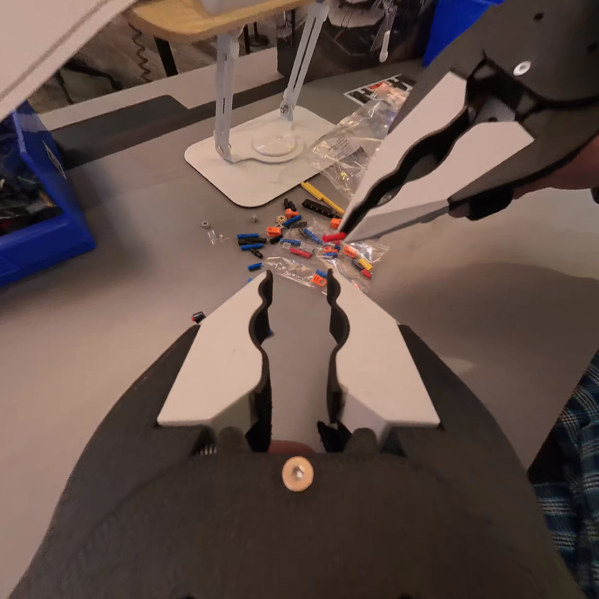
> Depth estimate for the red pin at (333, 236), please. Tell me briefly.
Close to 17.5 cm.
> What distance is the surface at (247, 325) from the camera at? Tell me briefly.
Somewhere near 9.3 cm.
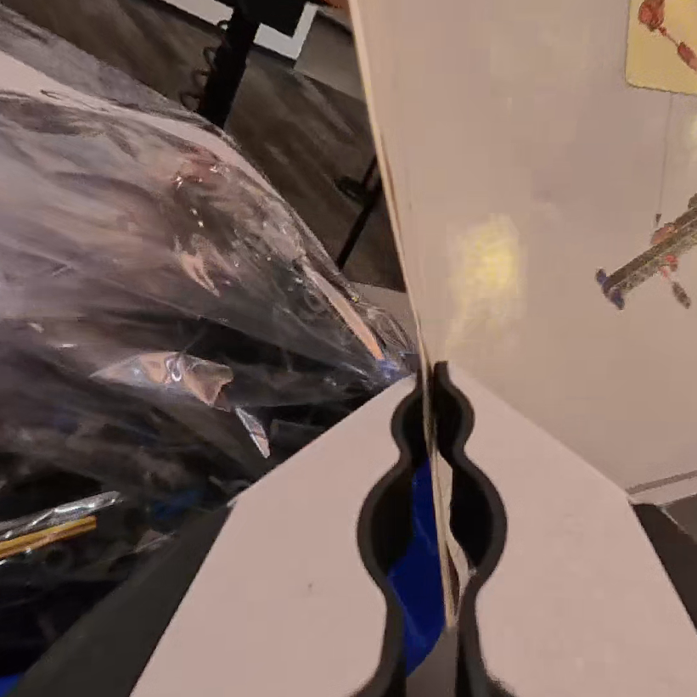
> Depth estimate for the surface at (312, 430), please. Tell me briefly.
Close to 23.0 cm.
> What distance is the surface at (464, 37) from the camera at? Tell me briefly.
Somewhere near 15.3 cm.
